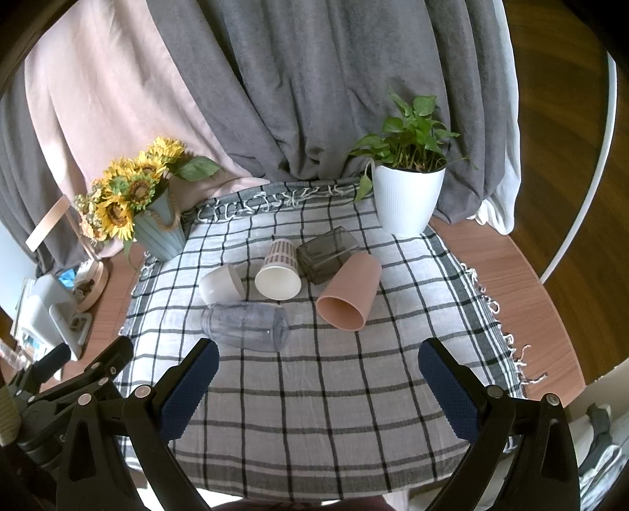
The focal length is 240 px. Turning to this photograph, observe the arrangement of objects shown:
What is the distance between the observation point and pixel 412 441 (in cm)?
23.2

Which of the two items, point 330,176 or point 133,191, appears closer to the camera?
point 133,191

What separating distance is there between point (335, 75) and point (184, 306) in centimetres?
52.5

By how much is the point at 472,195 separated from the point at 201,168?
0.594 metres

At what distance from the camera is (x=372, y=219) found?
1.697 ft

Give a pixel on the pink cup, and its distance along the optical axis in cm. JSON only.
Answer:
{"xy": [349, 293], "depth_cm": 31.5}

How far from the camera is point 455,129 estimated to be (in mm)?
362

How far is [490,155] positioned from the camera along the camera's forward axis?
0.349 metres

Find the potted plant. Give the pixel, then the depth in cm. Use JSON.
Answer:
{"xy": [409, 196], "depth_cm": 38.6}

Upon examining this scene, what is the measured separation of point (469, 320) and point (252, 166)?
60.8 centimetres

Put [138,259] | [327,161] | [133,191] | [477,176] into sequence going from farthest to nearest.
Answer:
1. [138,259]
2. [327,161]
3. [477,176]
4. [133,191]

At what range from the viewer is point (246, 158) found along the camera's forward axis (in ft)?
1.871

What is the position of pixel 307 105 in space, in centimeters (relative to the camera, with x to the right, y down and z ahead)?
(-2.2, -32.7, 40.2)

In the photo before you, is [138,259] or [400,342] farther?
[138,259]

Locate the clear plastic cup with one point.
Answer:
[246,322]

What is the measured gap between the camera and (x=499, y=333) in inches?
11.76

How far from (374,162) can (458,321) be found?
0.974ft

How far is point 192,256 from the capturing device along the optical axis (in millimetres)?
516

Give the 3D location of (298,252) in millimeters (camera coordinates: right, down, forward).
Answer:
(-34, -30, 407)

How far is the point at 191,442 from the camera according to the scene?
0.250m
